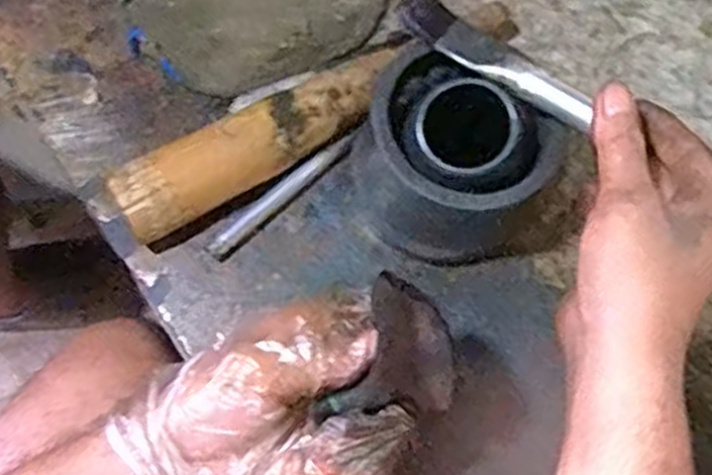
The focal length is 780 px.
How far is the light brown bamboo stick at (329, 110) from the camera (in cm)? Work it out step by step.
Endpoints: (114, 217), (496, 2)
Physical size ~ 28.2 cm
Apparent size = sqrt((496 - 114)**2 + (217 - 2)**2) = 438 px
Distance from the camera = focal length * physical size / apparent size = 780 * 28.2 / 438 = 50.2 cm
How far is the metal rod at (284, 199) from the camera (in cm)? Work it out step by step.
Endpoints: (210, 255), (354, 132)
Physical size ~ 12.2 cm
Apparent size = sqrt((354 - 210)**2 + (255 - 132)**2) = 189 px
Distance from the camera = focal length * physical size / apparent size = 780 * 12.2 / 189 = 50.3 cm
